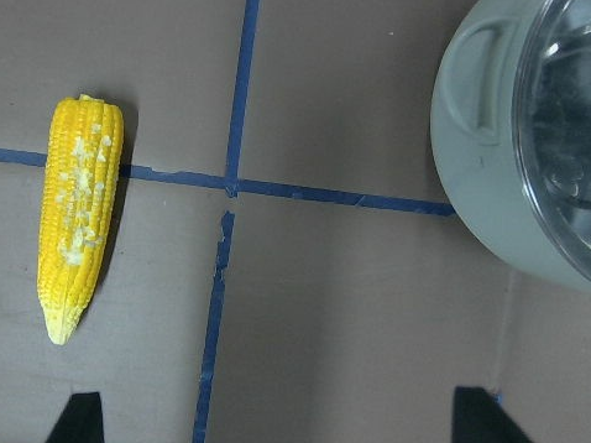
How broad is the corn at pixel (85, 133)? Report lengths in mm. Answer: 46 mm.
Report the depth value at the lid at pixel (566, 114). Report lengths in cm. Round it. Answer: 41 cm.
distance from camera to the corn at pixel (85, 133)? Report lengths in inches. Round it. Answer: 15 in.
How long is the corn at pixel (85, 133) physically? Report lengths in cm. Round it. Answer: 18 cm.
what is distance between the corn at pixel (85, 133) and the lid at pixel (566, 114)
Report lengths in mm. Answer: 341 mm.
